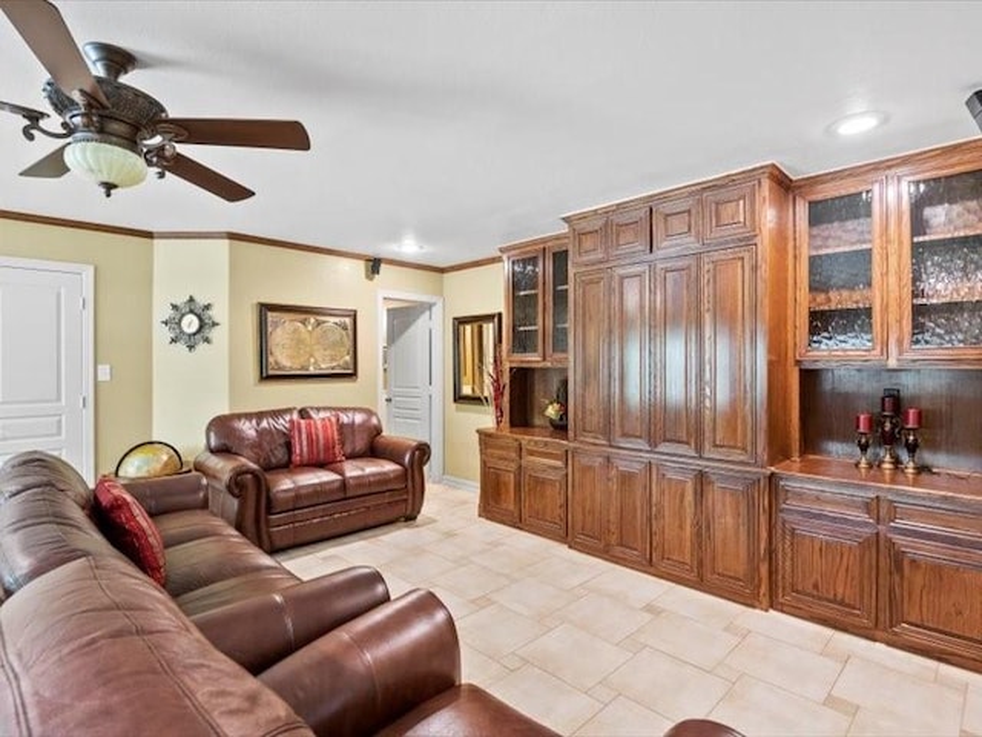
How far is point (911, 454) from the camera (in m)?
2.81
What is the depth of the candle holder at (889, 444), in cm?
286.5
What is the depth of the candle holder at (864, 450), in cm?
292.4
